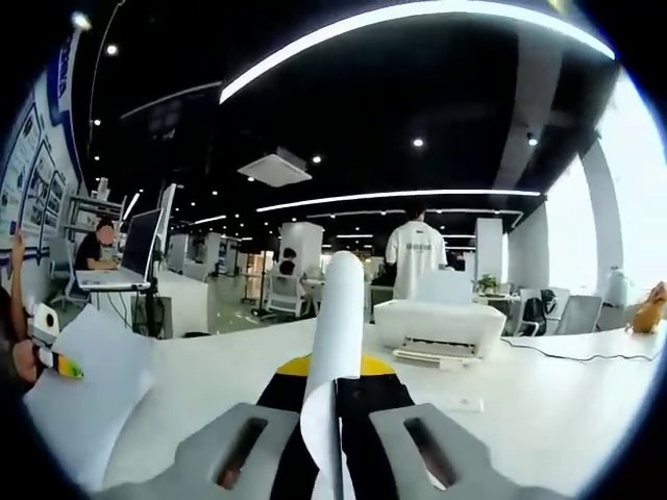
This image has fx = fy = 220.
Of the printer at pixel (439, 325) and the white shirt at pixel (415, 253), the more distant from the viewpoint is the white shirt.
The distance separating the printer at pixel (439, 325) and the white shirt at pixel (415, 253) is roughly 1.20 m.
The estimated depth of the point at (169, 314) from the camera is 1.45 m.
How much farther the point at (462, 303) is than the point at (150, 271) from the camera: 0.23 m.
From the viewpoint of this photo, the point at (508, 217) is 4.47 m away.
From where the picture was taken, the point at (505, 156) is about 2.32 m away.
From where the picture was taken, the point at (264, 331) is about 0.74 m away.
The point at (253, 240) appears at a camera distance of 5.26 m.
